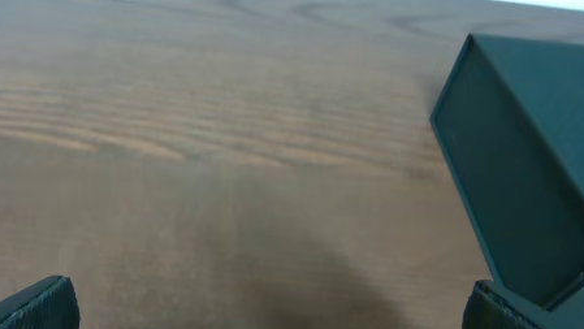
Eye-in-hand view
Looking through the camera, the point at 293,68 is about 39 centimetres away.
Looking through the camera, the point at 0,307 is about 7 centimetres away.
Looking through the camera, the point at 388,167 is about 32 centimetres away.
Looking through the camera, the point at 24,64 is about 34 centimetres away.
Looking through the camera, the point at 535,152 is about 24 centimetres away.
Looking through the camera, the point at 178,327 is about 21 centimetres away.
